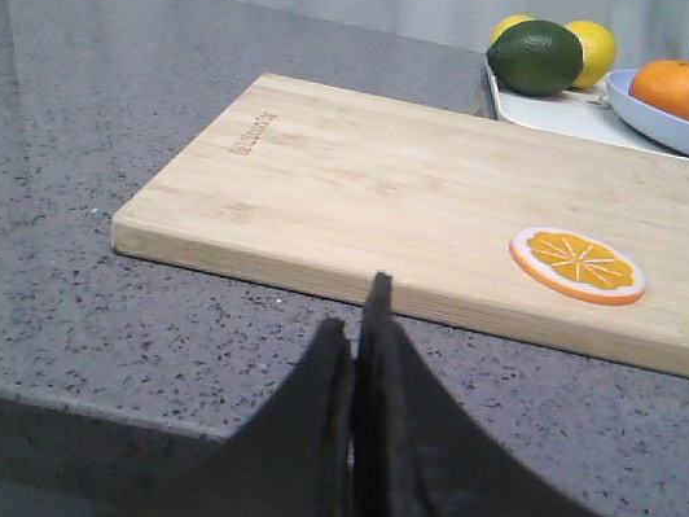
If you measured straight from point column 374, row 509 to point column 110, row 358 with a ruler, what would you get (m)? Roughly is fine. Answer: About 0.15 metres.
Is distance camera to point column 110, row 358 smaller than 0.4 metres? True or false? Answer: True.
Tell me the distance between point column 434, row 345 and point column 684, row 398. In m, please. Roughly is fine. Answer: About 0.10 metres.
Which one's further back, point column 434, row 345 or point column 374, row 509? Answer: Point column 434, row 345.
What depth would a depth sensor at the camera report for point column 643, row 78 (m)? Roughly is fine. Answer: About 0.51 metres.
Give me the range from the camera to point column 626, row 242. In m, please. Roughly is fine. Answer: About 0.31 metres.
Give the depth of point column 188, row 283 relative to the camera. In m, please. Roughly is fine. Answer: About 0.25 metres.
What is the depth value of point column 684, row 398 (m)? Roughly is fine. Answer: About 0.24 metres.
